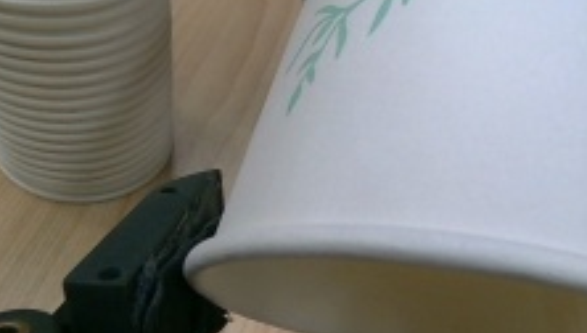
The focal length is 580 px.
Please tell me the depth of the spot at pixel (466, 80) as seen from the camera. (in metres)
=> 0.053 metres
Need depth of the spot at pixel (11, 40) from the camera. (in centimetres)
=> 18.3 centimetres
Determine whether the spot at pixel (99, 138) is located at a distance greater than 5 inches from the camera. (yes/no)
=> yes
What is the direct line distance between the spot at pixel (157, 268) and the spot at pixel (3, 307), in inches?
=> 6.5 inches
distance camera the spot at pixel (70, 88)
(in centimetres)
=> 19.9 centimetres
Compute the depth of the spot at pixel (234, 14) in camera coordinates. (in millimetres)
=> 336 millimetres
